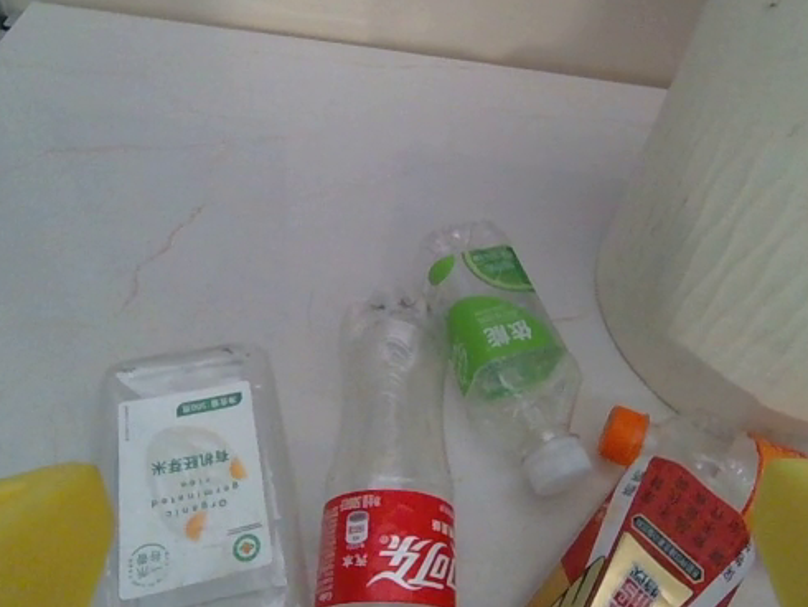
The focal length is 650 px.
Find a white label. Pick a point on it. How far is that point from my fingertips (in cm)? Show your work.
Where the fingertips would meet: pixel (432, 494), depth ≈ 9.4 cm
White label: pixel (195, 522), depth ≈ 27.4 cm
Ahead = object depth - fingertip depth = 27.4 - 9.4 = 18.0 cm
Right of the fingertips ≈ -9.8 cm
Down from the fingertips ≈ 7.9 cm
Distance = sqrt(ahead^2 + right^2 + down^2) = sqrt(18.0^2 + (-9.8)^2 + 7.9^2) = 22.0 cm
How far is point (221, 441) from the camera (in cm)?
29.6
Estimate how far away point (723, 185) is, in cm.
29.9
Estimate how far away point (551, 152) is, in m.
0.540
